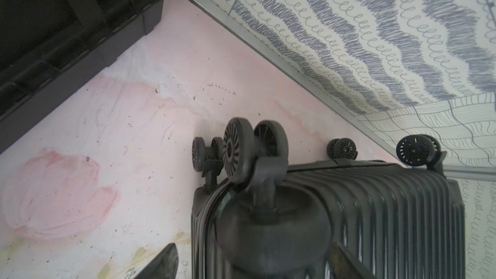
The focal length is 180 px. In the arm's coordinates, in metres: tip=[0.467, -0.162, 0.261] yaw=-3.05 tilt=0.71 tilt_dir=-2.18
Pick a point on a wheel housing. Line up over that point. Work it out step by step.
Wheel housing: pixel (268, 234)
Spot straight below the gripper: (219, 221)
Gap right in the picture ≈ 0.022 m
Gap up in the picture ≈ -0.001 m
Picture right, in the arm's axes = (cos(yaw), sin(yaw)) = (cos(-3.05), sin(-3.05)) = (-0.996, -0.091)
Picture up, in the arm's axes = (-sin(yaw), cos(yaw)) = (0.091, -0.996)
Move = gap right × picture right + gap up × picture up = 0.022 × (-0.996, -0.091) + (-0.001) × (0.091, -0.996) = (-0.022, -0.001) m
New position = tip + move = (0.467, -0.162) + (-0.022, -0.001) = (0.445, -0.163) m
Length of the move = √((-0.022)² + (-0.001)²) = 0.022 m
Lined up before moving (within 0.02 m)? 0.022 ≥ 0.02, so no
